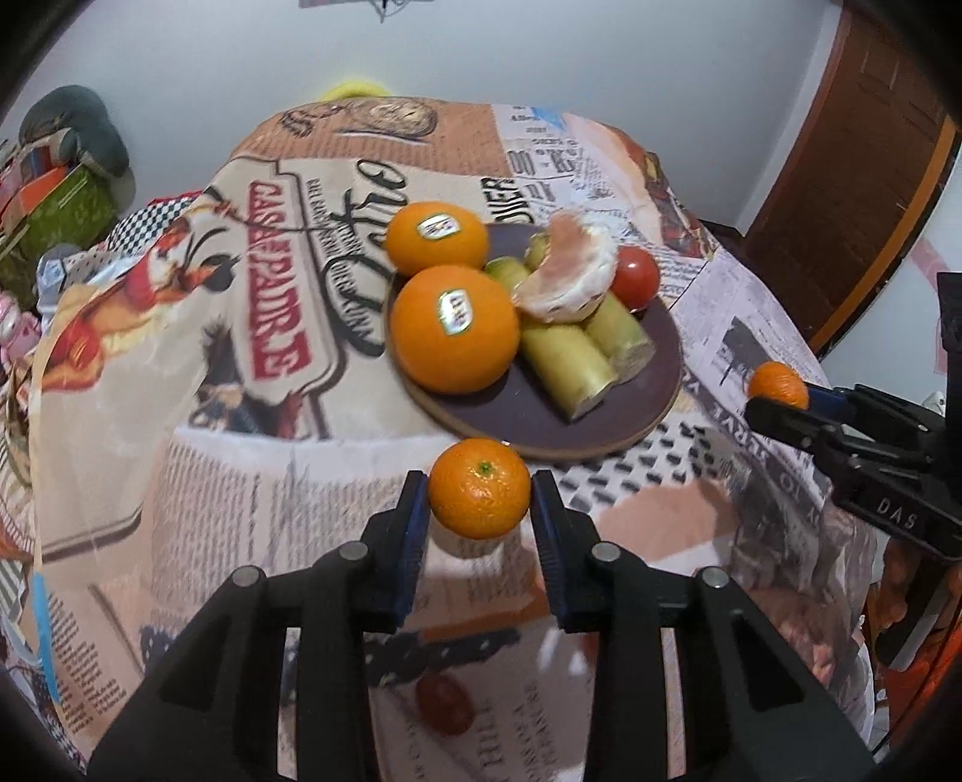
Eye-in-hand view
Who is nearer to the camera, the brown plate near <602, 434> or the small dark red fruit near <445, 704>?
The small dark red fruit.
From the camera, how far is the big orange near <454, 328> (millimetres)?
Approximately 157 millimetres.
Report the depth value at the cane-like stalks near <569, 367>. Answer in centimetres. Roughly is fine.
Approximately 18 centimetres.
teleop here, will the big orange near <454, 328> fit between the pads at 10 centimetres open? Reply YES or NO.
YES.
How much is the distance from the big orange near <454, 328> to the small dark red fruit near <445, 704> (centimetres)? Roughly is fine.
Approximately 15 centimetres.
